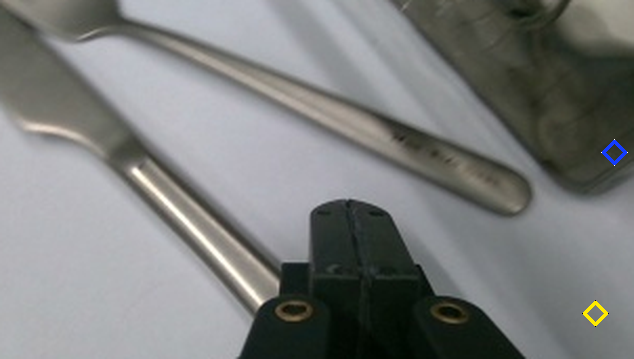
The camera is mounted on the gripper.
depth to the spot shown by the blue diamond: 0.10 meters
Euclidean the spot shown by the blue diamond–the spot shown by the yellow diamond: 0.04 meters
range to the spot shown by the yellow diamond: 0.11 meters
